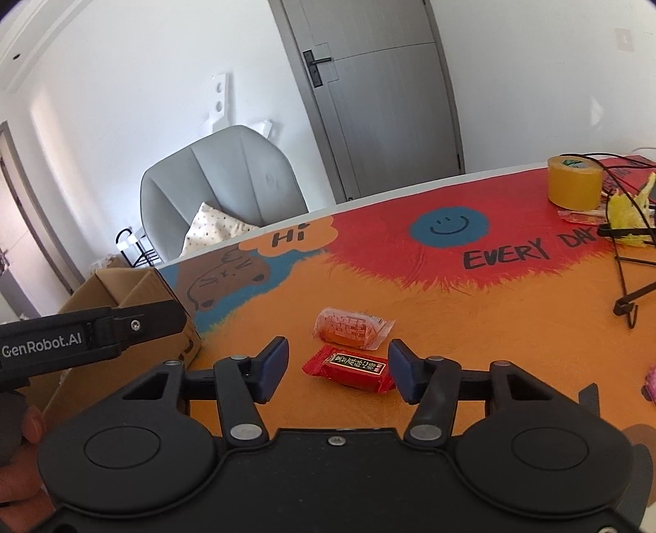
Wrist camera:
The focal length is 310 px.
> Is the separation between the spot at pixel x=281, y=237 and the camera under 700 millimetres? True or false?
True.
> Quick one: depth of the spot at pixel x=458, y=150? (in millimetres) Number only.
1702
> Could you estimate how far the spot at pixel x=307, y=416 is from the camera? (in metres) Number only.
0.198
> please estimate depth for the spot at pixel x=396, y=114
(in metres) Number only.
1.595
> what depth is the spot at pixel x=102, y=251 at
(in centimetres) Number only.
210.6
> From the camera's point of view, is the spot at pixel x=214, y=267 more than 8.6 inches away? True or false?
True.
